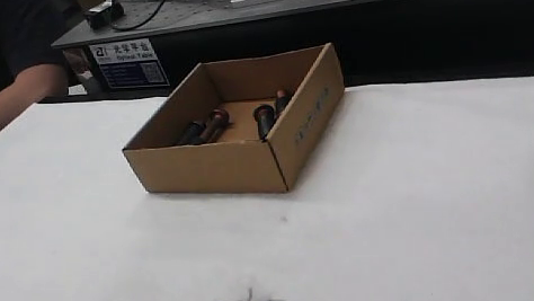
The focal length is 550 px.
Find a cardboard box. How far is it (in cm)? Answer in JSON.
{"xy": [241, 164], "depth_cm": 41.8}
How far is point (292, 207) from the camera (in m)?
0.406
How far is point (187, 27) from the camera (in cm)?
62.8
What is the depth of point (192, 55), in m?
0.650
